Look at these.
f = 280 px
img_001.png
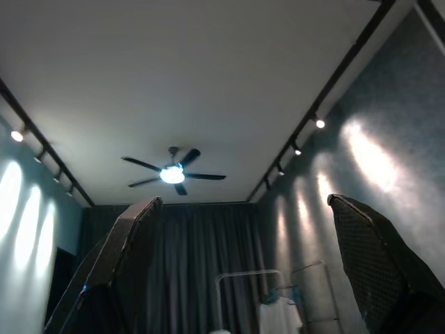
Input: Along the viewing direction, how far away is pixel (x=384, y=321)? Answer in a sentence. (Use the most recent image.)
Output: Pixel (x=384, y=321) sits about 0.07 meters away.
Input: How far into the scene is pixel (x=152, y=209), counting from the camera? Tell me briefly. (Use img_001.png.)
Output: 0.10 meters from the camera.
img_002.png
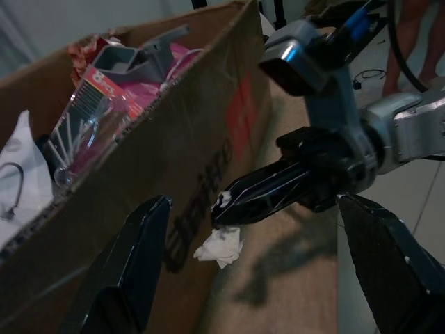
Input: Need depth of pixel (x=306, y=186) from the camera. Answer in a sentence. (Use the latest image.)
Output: It's 0.20 meters away.
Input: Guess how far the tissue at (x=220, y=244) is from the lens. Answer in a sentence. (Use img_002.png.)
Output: Its depth is about 0.18 meters.
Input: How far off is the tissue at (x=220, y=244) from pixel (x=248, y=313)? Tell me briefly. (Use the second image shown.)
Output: Straight line: 0.09 meters.
